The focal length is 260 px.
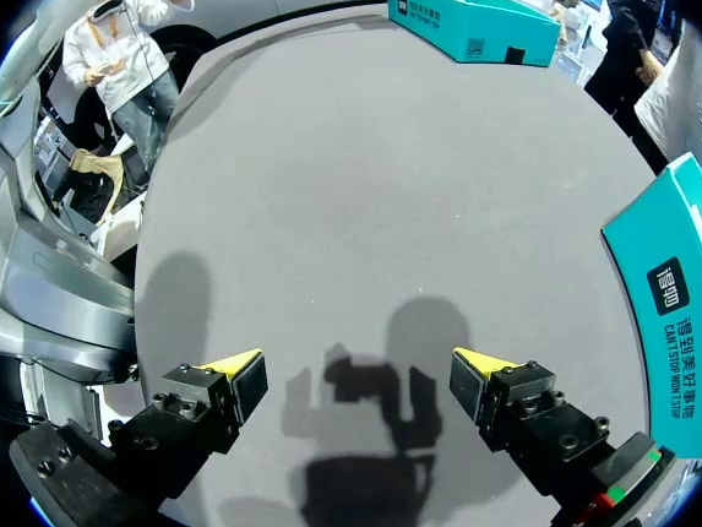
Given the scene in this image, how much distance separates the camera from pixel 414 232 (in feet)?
0.807

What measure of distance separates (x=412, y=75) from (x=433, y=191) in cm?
26.4

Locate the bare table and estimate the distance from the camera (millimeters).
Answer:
(390, 200), 263 millimeters

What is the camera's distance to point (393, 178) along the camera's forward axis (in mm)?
273

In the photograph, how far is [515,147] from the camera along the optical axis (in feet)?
0.892

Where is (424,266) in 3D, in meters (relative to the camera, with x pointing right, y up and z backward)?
(0.067, -0.003, -0.233)

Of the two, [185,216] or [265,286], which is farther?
[185,216]

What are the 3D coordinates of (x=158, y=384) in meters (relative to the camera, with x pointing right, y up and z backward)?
(-0.227, -0.141, -0.218)

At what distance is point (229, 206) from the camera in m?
0.290

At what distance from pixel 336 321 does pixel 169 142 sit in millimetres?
478

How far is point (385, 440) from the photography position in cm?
18.1

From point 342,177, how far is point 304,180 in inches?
1.76

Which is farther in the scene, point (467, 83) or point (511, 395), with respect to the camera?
point (467, 83)

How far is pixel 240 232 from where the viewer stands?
273 mm

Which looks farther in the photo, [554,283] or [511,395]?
[554,283]

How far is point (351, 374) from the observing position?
20.6 centimetres

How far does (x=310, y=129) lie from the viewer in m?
0.321

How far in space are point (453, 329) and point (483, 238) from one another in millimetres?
96
